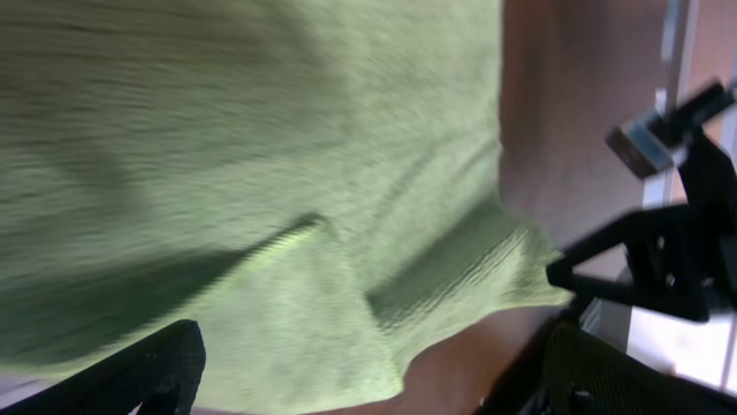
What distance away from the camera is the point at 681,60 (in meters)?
0.739

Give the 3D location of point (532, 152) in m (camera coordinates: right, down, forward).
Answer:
(0.151, -0.053, 0.351)

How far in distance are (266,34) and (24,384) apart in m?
0.143

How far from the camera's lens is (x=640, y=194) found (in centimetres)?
74.3

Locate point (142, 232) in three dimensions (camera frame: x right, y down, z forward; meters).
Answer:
(-0.079, 0.008, 0.128)

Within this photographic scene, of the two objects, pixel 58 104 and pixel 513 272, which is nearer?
pixel 58 104

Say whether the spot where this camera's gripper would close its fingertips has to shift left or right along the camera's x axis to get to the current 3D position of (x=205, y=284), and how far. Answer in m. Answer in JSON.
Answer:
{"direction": "left", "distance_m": 0.065}

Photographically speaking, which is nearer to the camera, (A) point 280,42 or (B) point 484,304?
(A) point 280,42

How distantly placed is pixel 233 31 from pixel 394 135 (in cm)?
10.0

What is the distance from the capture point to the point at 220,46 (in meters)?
0.138

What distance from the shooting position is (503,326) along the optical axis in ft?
1.183

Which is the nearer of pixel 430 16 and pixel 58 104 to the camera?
pixel 58 104

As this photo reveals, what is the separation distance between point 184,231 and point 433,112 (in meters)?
0.160

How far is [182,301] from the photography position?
0.141 m

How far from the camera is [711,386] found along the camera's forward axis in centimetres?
32.6

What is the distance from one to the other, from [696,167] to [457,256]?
0.146m

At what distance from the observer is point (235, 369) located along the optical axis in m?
0.157

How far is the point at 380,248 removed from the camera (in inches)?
8.54

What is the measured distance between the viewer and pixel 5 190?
0.337 ft

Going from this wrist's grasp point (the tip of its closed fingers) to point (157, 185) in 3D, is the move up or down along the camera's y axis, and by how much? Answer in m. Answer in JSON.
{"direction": "up", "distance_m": 0.042}

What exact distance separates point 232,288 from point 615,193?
2.107 ft

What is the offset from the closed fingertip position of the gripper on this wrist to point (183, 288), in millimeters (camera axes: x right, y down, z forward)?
(-70, -3, 46)

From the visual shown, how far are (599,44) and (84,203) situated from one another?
0.526 meters

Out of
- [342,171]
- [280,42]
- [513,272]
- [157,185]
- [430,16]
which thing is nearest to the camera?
[157,185]

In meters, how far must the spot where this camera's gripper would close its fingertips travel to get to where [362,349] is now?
0.116

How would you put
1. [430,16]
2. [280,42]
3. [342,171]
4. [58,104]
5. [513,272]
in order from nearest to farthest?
[58,104] → [280,42] → [342,171] → [430,16] → [513,272]

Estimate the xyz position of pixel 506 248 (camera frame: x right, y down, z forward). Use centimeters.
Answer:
(9.7, 2.8, 26.8)
